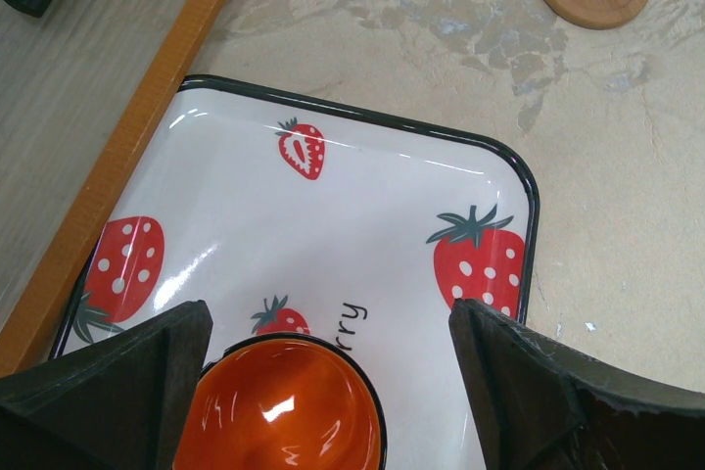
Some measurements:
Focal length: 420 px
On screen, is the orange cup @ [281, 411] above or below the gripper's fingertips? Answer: below
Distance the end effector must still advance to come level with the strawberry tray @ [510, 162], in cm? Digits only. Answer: 14
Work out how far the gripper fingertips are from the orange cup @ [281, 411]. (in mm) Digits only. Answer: 118
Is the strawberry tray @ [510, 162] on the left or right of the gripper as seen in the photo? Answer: right
